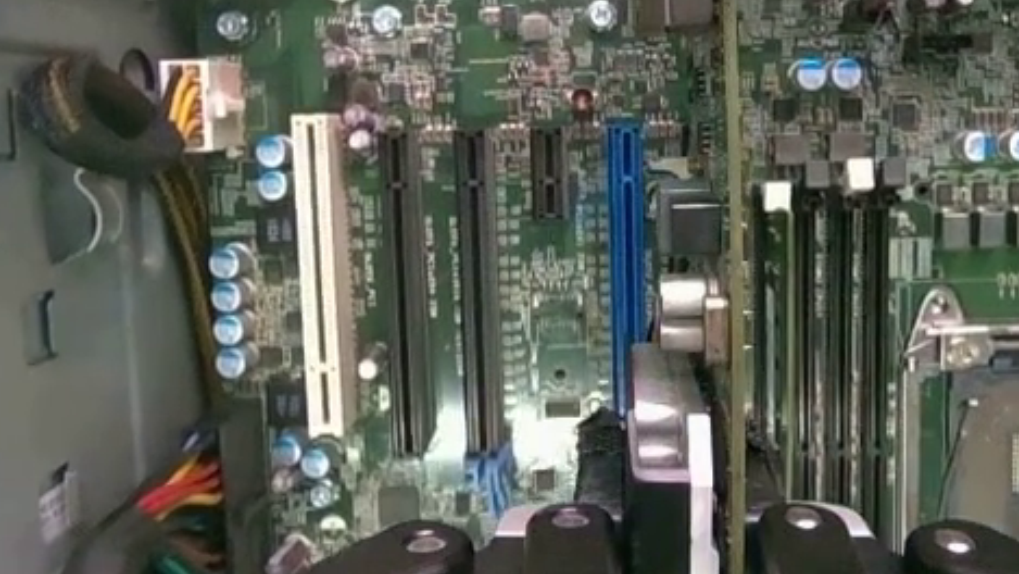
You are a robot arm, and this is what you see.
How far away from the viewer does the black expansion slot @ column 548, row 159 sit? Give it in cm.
Roughly 22.7 cm.
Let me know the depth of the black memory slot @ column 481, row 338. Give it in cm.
Roughly 23.7 cm.
